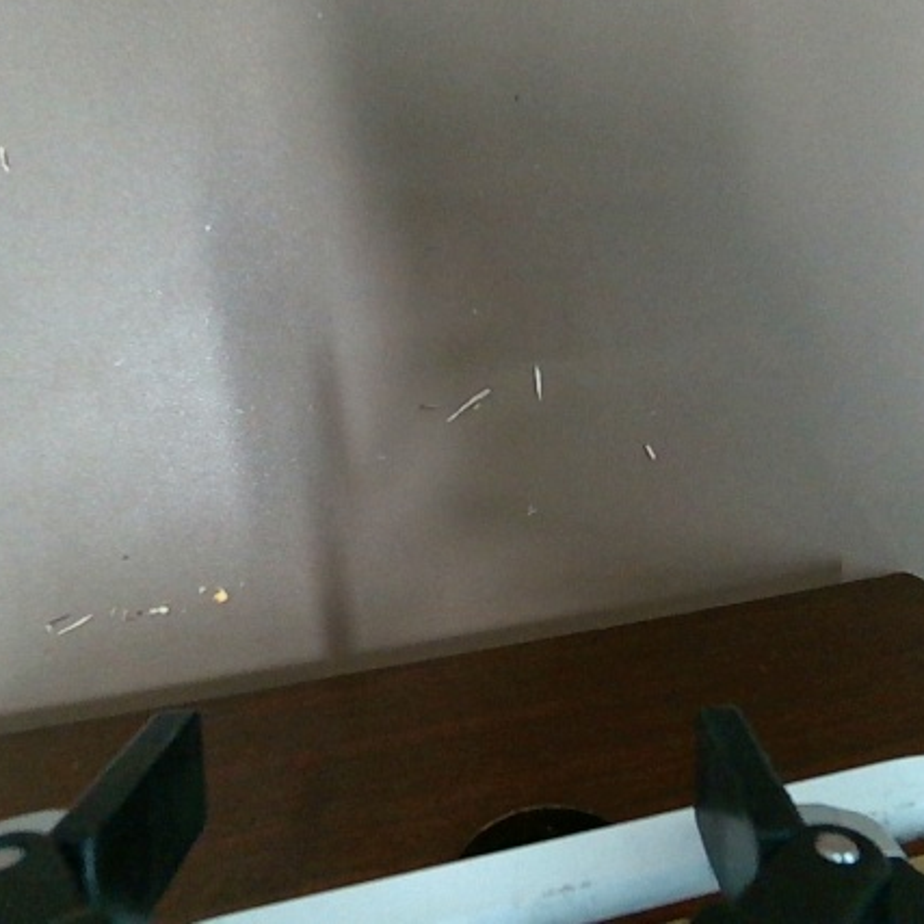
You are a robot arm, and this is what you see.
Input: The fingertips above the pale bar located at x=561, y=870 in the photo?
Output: Yes.
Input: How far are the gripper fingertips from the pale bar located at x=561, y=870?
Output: 3.3 centimetres.
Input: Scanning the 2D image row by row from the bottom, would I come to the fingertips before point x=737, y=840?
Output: No.
